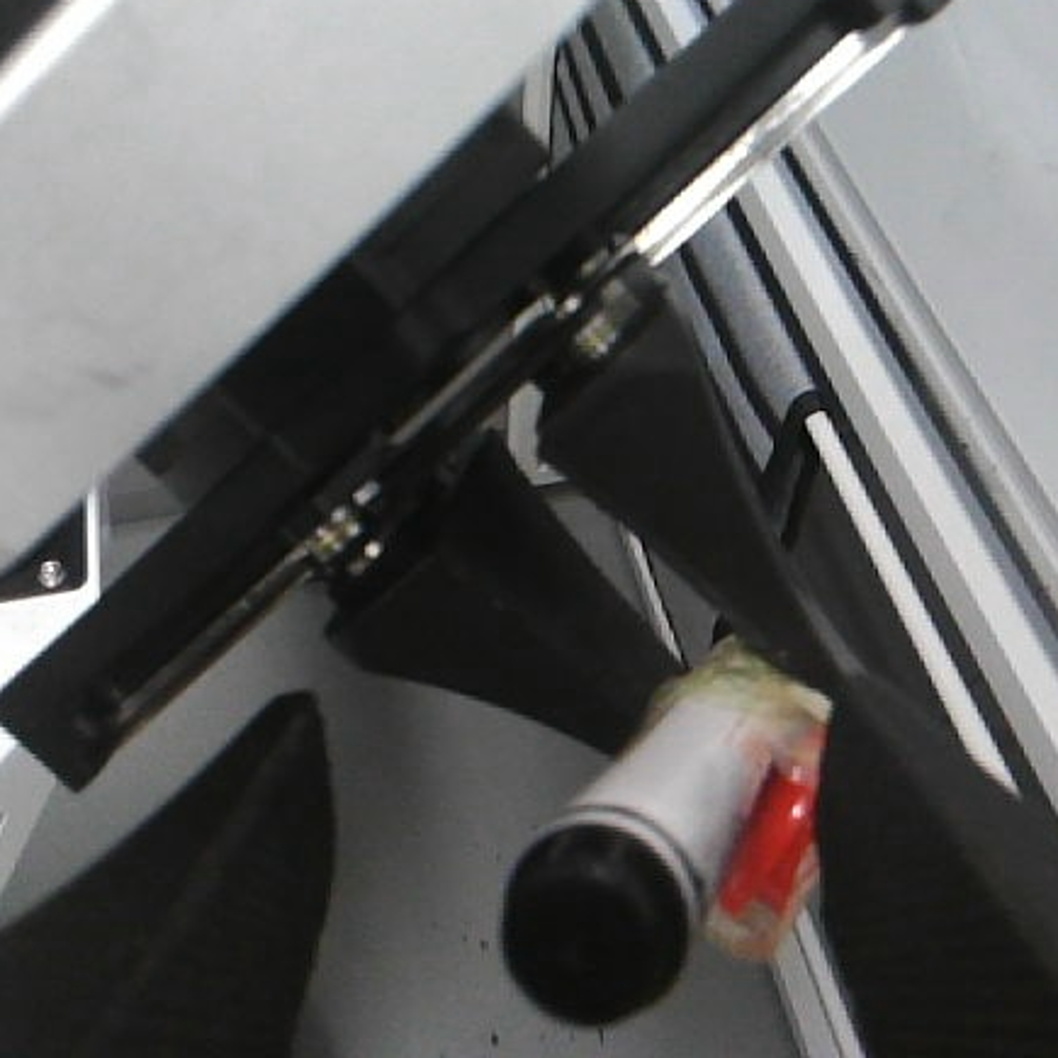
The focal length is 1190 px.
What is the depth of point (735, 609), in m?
0.16
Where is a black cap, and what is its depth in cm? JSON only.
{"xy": [594, 930], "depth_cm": 9.5}
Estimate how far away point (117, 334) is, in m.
0.08
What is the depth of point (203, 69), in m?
0.07
